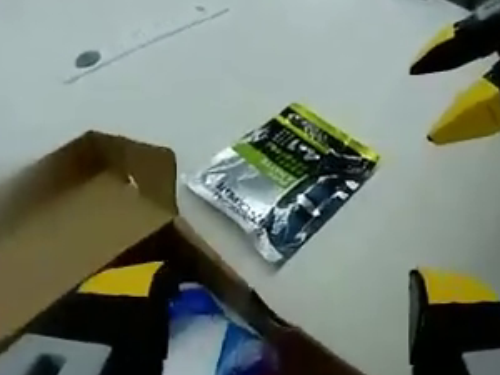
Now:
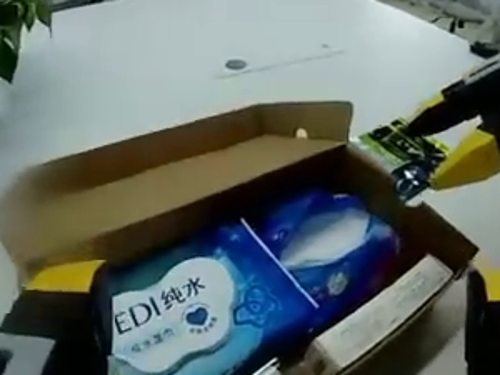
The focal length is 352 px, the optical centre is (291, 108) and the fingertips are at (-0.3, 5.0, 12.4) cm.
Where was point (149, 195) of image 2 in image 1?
out of view
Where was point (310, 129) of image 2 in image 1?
[138, 179]
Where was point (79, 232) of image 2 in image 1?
out of view
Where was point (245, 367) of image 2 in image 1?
out of view
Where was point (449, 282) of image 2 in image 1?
out of view
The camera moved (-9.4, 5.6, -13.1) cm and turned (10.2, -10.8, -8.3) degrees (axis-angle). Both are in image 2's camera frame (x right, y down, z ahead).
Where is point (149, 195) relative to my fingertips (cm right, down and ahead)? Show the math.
Same point in image 1: out of view, so can't triangulate
Depth ≈ 27.4 cm
Right of the camera ≈ -12.0 cm
Down from the camera ≈ 7.4 cm
From the fingertips = (right, down, depth) - fingertips = (-12.0, 7.4, 27.4) - (-0.3, 5.0, 12.4) = (-11.7, 2.4, 15.0) cm
Between the fingers? no
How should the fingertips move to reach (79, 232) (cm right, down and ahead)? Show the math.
Same point in image 1: out of view, so can't triangulate
Depth ≈ 20.7 cm
Right of the camera ≈ -15.2 cm
Down from the camera ≈ 8.9 cm
From the fingertips = (right, down, depth) - fingertips = (-15.2, 8.9, 20.7) - (-0.3, 5.0, 12.4) = (-14.9, 3.9, 8.3) cm
Between the fingers? no
